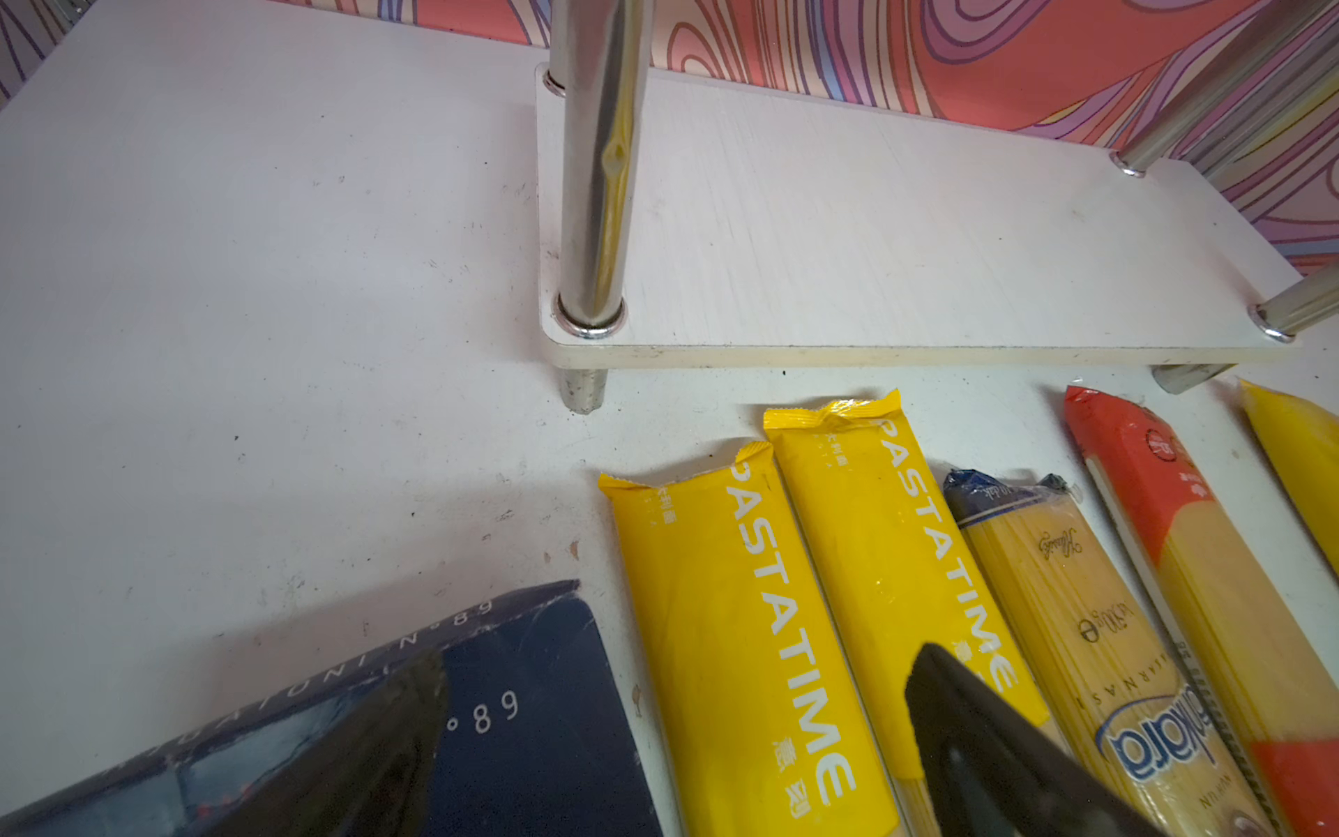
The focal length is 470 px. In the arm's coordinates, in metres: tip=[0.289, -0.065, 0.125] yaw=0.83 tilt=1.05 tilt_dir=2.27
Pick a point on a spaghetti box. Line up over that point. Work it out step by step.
Spaghetti box: at (537, 765)
Where the gripper would land: (629, 699)
Error right in the image: about -0.024 m
Error up in the image: about -0.014 m
Image right, in the arm's axes = (cos(yaw), sin(yaw)) = (cos(0.83), sin(0.83)) = (0.675, 0.738)
Image up, in the arm's axes = (-sin(yaw), cos(yaw)) = (-0.738, 0.675)
Move = error right * image right + error up * image up = -0.024 * (0.675, 0.738) + (-0.014) * (-0.738, 0.675) = (-0.006, -0.027) m
New position = tip + move = (0.289, -0.065) + (-0.006, -0.027) = (0.283, -0.092) m
Length of the move = sqrt((-0.006)^2 + (-0.027)^2) = 0.028 m
Already lined up (within 0.02 m)? 0.028 >= 0.02, so no
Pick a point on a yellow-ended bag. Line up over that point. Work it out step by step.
Yellow-ended bag: at (774, 754)
Where the gripper would land: (629, 699)
Error right in the image: about 0.060 m
Error up in the image: about -0.013 m
Image right, in the arm's axes = (cos(yaw), sin(yaw)) = (cos(0.83), sin(0.83)) = (0.675, 0.738)
Image up, in the arm's axes = (-sin(yaw), cos(yaw)) = (-0.738, 0.675)
Move = error right * image right + error up * image up = 0.060 * (0.675, 0.738) + (-0.013) * (-0.738, 0.675) = (0.050, 0.036) m
New position = tip + move = (0.289, -0.065) + (0.050, 0.036) = (0.339, -0.029) m
Length of the move = sqrt(0.050^2 + 0.036^2) = 0.062 m
Already lined up (within 0.02 m)? 0.062 >= 0.02, so no
